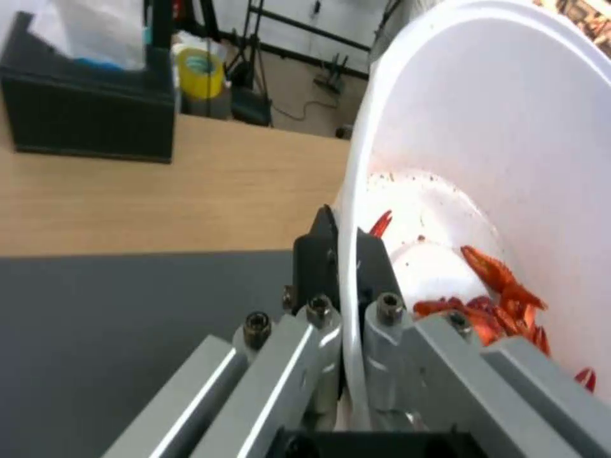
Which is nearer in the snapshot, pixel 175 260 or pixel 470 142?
pixel 470 142

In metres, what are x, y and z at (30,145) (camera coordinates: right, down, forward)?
(-0.385, -0.090, 0.431)

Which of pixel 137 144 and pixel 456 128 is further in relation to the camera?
pixel 137 144

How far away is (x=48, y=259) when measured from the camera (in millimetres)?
367

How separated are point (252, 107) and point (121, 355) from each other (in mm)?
1877

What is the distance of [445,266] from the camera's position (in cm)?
20.7

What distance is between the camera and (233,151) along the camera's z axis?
604 millimetres

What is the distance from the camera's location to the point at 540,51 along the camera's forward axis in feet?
0.569

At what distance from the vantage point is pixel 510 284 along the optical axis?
8.16 inches

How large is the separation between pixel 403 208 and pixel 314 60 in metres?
3.224

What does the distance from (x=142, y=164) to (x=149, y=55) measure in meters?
0.135

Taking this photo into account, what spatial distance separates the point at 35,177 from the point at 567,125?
1.903 ft

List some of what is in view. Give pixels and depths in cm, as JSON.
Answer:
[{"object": "black box", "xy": [89, 107], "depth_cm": 42.9}]

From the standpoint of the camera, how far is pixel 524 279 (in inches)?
8.71

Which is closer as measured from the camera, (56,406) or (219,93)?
(56,406)

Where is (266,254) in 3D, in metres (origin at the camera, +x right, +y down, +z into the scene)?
(-0.059, 0.028, 0.495)

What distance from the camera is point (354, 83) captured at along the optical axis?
11.108ft

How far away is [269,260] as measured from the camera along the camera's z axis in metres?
0.489
